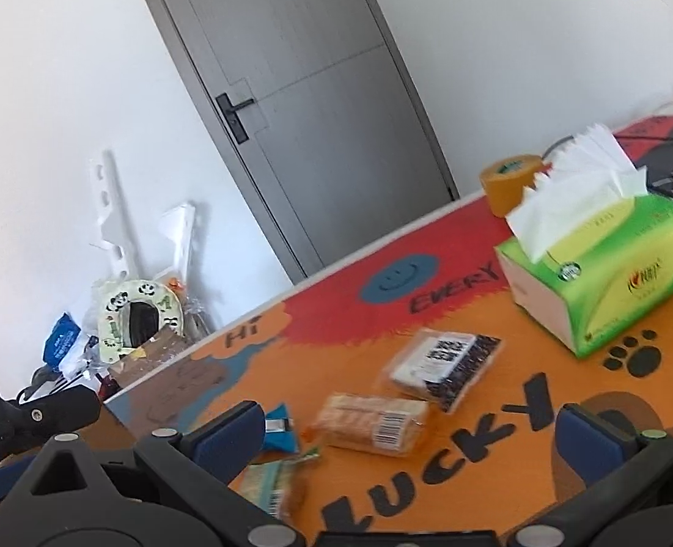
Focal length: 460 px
1. the camera and the spot at pixel (542,437) more than 0.2 metres apart? Return a boolean.
True
2. dist the spot at pixel (123,477) to the spot at pixel (275,50), in m? Digits only.
1.96
3. Compute the depth of the spot at pixel (300,57) in camera coordinates. (in m) Digits only.
1.79
4. Please determine how far apart the spot at pixel (110,58) and the spot at pixel (300,57) are. (in m) Digits only.
0.84
5. Could you work out the distance between the spot at pixel (363,242) and the spot at pixel (63,348), in m? Digits only.
1.55
